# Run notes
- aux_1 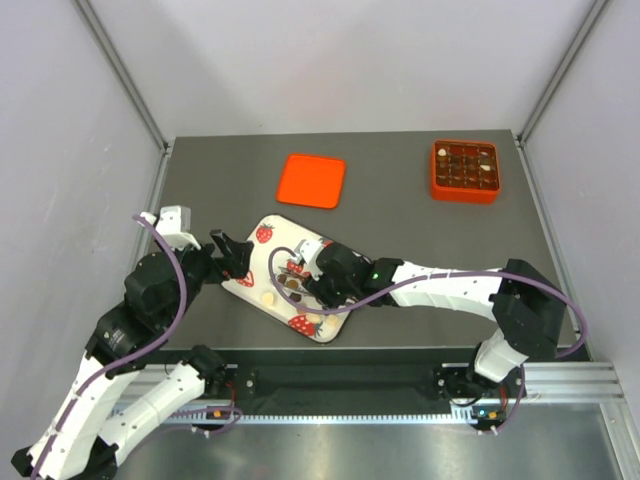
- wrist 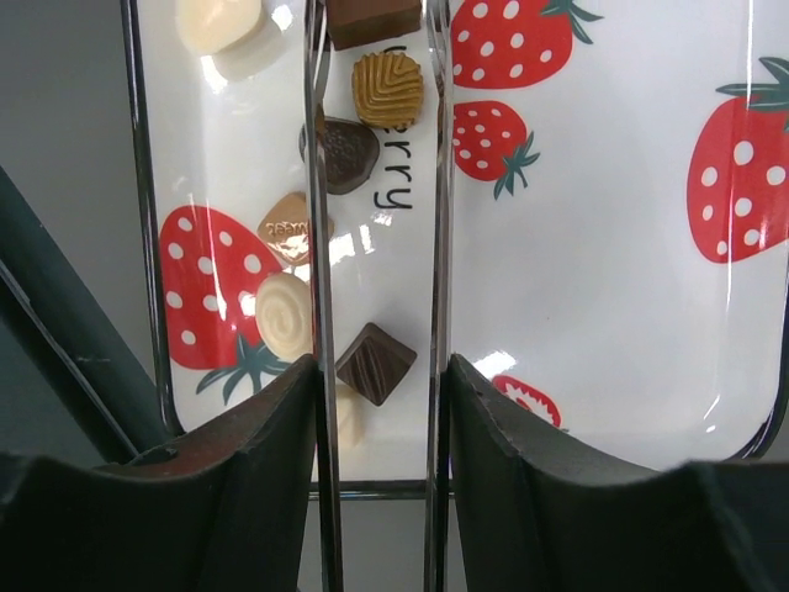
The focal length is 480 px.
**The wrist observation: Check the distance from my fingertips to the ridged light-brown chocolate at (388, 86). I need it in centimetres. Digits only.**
10.8

